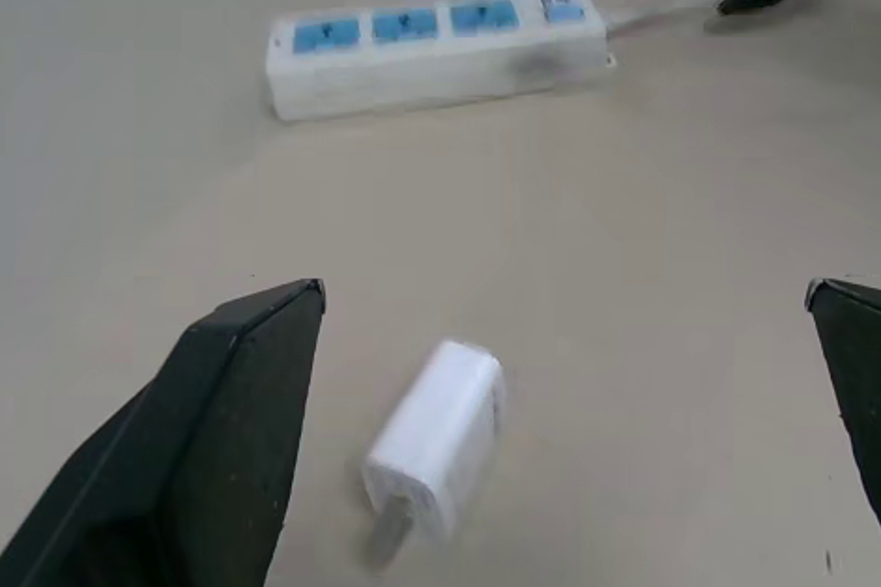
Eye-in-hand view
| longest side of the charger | 3 inches |
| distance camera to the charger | 8 inches |
